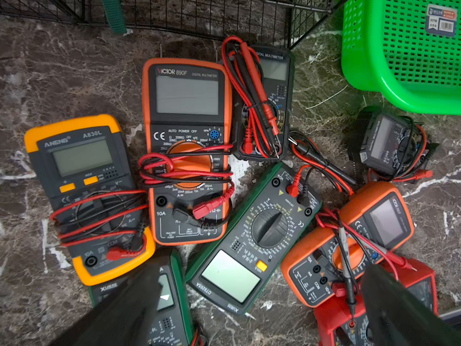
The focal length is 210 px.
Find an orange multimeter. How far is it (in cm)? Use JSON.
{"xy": [185, 86], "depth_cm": 20.1}
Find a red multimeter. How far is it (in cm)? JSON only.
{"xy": [338, 332], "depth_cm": 25.1}
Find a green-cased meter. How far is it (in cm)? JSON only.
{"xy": [230, 270], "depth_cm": 24.6}
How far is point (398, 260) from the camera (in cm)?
26.5
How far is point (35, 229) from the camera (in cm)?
22.1
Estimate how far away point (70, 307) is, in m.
0.23
